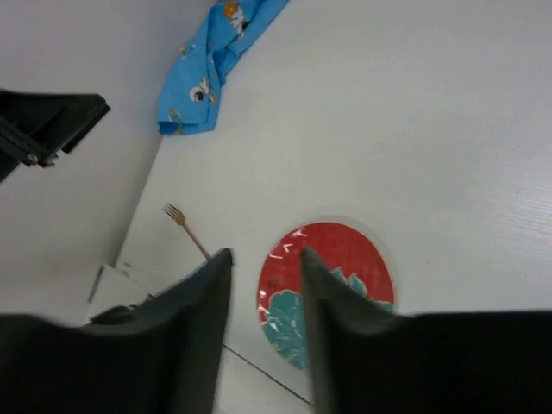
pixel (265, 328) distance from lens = 52.1 centimeters
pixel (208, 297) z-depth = 9.9 centimeters
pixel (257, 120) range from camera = 66.1 centimeters
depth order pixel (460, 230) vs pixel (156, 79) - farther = pixel (156, 79)
